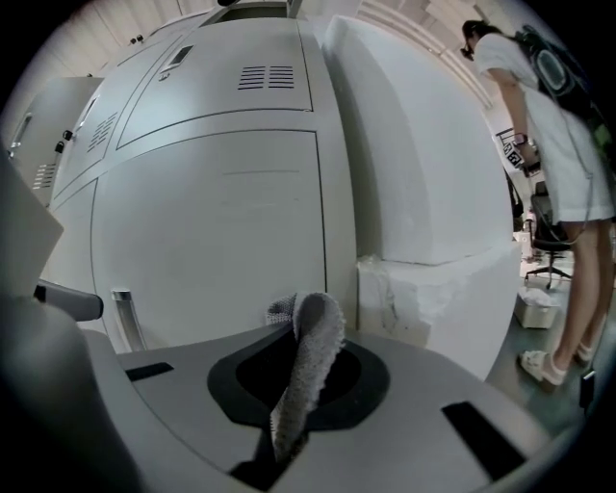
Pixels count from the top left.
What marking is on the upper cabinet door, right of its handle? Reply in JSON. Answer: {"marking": "rows of dark vent slits"}
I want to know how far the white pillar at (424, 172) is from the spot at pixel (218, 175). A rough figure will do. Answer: 17 cm.
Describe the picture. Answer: A fisheye view shows a gripper holding a grey cloth in front of pale metal cabinets and a white pillar, with a person in white wearing a backpack standing on the right.
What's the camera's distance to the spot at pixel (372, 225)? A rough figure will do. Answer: 14 cm.
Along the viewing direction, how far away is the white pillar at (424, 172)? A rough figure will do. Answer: 9 cm.
